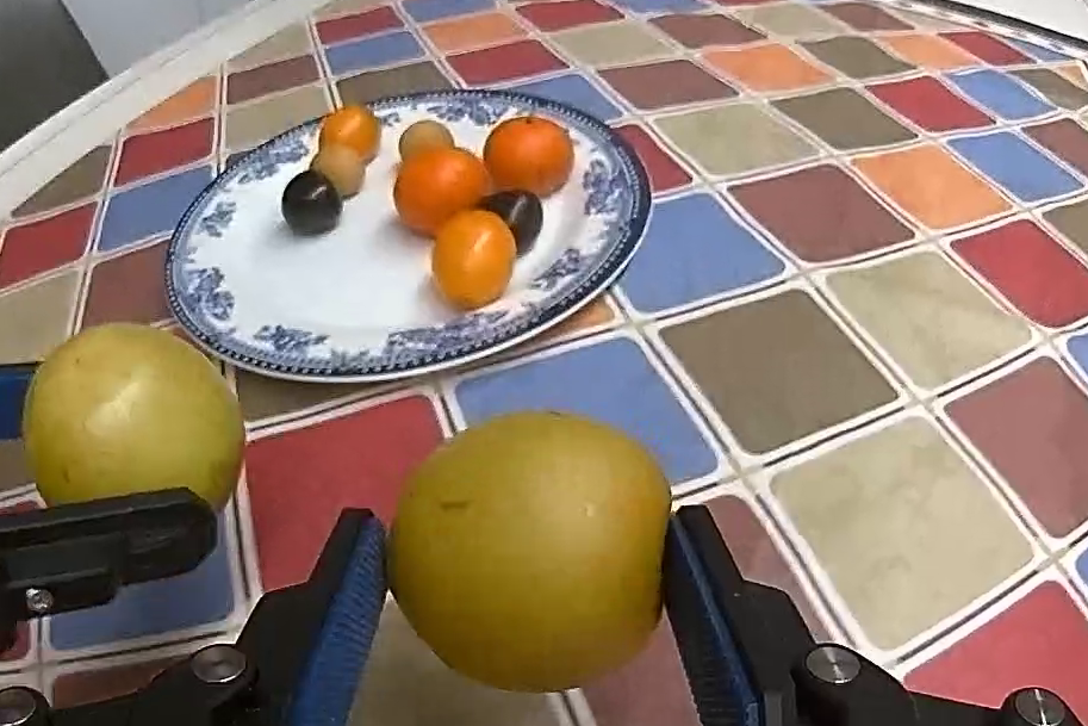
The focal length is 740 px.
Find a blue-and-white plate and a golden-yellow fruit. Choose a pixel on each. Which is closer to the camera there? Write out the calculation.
Blue-and-white plate: pixel (393, 359), depth ≈ 24.6 cm
Golden-yellow fruit: pixel (532, 550), depth ≈ 10.1 cm
Comparison: 10.1 < 24.6
Closer to the camera: golden-yellow fruit
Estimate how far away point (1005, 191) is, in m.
0.322
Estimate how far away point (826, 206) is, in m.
0.317
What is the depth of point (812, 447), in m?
0.221
